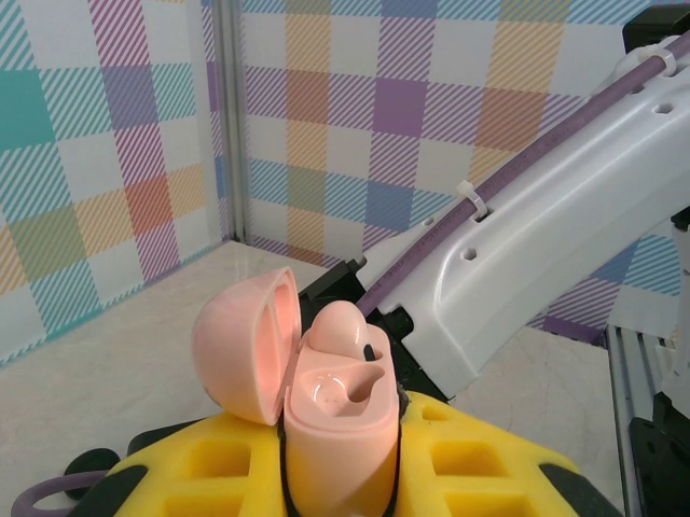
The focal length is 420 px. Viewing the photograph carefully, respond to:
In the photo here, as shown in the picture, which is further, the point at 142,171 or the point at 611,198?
the point at 142,171

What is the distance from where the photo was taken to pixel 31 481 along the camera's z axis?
1.331 ft

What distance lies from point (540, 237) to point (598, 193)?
0.03 meters

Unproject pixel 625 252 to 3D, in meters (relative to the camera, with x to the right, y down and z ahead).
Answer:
(0.435, -0.011, 0.636)

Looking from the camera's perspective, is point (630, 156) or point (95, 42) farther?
point (95, 42)

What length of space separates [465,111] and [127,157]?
0.54m

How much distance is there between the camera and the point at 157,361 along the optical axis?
563mm

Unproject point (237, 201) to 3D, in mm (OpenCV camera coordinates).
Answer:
(-218, -125, 913)

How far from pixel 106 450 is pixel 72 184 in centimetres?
37.8

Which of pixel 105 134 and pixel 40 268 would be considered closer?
pixel 40 268

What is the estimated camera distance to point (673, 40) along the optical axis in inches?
7.06

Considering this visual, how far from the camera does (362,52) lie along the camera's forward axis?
2.284ft

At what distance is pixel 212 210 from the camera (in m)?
0.88

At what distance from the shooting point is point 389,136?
2.405ft

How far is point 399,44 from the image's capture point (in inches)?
26.19

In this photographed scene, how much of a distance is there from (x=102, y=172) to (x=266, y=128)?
320 mm

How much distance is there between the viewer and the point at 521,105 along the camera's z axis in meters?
0.62
